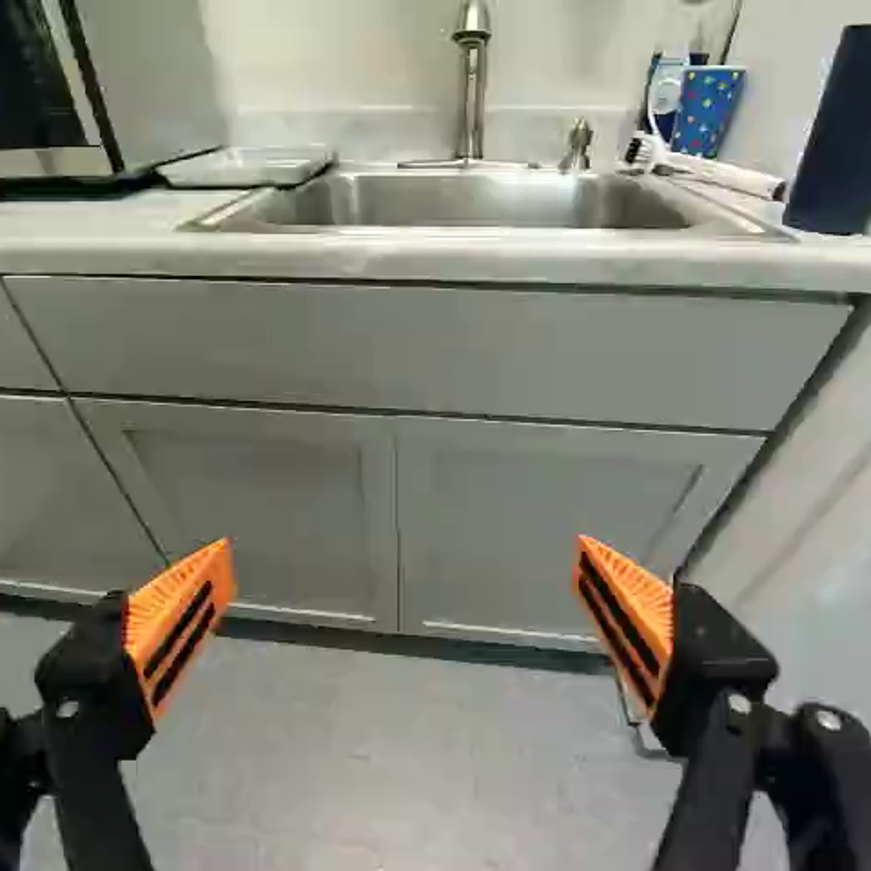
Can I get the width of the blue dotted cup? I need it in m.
~0.078 meters
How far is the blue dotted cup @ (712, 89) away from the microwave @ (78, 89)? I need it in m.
~0.887 meters
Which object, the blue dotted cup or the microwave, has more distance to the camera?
the blue dotted cup
